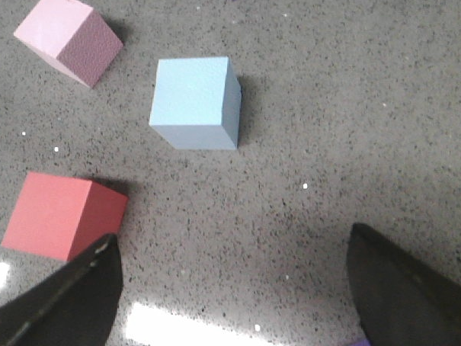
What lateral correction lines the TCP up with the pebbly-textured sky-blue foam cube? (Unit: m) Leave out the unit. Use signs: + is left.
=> +0.03
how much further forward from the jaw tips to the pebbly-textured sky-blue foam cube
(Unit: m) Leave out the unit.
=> 0.18
